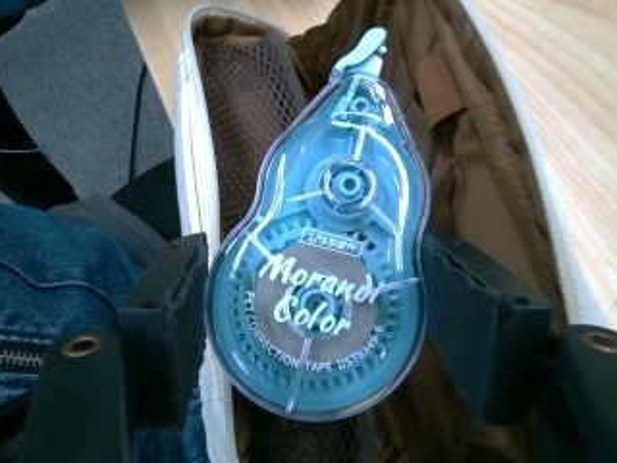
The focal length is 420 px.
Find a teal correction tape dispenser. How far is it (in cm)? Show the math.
Pixel: (315, 288)
Edges: (243, 221), (423, 227)
Size in pixels = √((423 - 243)² + (227 - 221)²) = 180 px
Real size ≈ 4.2 cm
Depth = focal length × real size / size in pixels = 420 × 4.2 / 180 = 9.8 cm
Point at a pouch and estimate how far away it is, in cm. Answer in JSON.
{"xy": [253, 72], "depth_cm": 19.1}
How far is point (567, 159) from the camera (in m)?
0.22
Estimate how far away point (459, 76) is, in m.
0.13
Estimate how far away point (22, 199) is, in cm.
43.7
